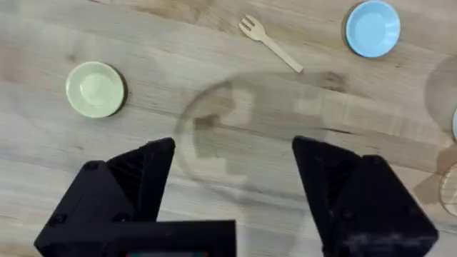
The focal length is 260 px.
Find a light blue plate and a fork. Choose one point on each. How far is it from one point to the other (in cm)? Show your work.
Light blue plate: pixel (372, 28), depth ~ 38.5 cm
Fork: pixel (269, 43), depth ~ 37.8 cm
Gap across the image ~ 15.5 cm
Depth gap = 38.5 - 37.8 = 0.7 cm
Total distance = sqrt(gap across the image**2 + depth gap**2) = sqrt(15.5**2 + 0.7**2) = 15.5 cm
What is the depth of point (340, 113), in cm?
40.2
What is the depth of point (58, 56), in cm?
37.1
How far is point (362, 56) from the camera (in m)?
0.391
